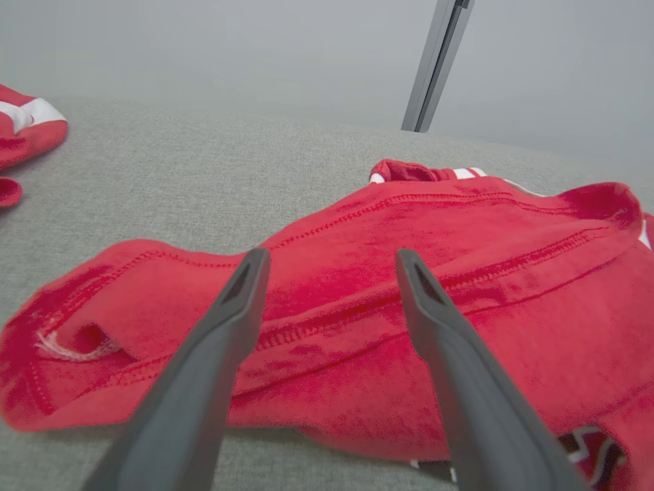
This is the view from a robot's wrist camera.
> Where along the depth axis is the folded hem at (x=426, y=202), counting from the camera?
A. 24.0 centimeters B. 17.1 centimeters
B.
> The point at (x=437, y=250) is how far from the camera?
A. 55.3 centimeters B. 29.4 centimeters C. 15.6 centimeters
C.
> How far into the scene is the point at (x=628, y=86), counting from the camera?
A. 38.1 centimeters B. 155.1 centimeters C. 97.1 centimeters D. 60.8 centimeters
D.
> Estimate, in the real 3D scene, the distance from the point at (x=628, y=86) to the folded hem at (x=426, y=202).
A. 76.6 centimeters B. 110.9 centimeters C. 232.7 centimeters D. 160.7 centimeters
A.
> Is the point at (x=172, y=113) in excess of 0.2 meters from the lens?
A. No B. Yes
B.
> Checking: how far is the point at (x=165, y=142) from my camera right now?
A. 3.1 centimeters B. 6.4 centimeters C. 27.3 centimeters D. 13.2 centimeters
C.
